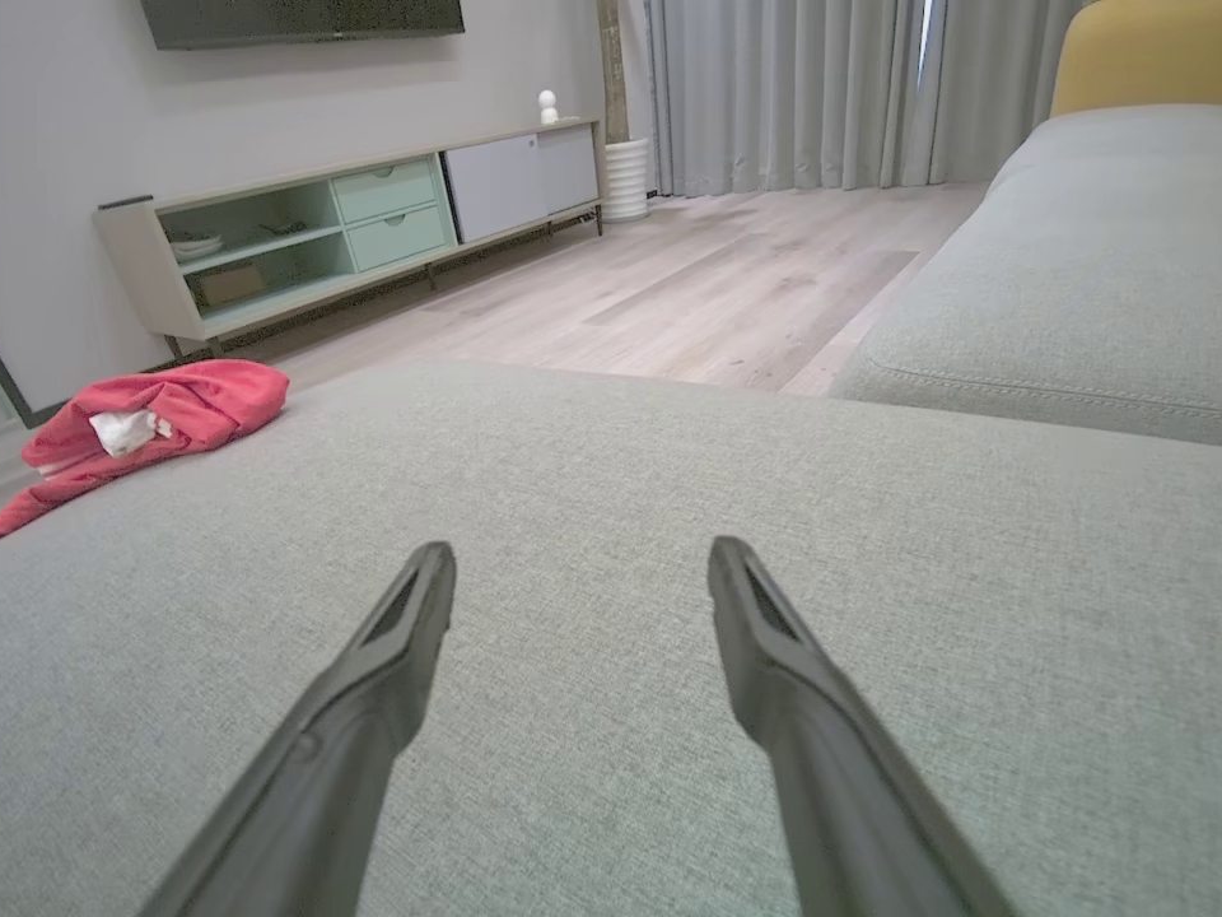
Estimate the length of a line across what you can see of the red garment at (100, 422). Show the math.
True size ≈ 6.7 cm
Endpoints: (86, 388), (123, 474)
Size in the image = √((123 - 86)² + (474 - 388)²) = 94 px
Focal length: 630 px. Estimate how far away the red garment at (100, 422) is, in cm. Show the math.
Depth = focal length × true size / size in the image = 630 × 6.7 / 94 = 44.9 cm
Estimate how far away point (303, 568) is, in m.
0.301
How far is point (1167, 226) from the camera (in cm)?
61.4
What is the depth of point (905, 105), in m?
2.943
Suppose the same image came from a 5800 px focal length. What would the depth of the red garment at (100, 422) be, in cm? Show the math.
Depth = focal length × true size / size in the image = 5800 × 6.7 / 94 = 413.4 cm
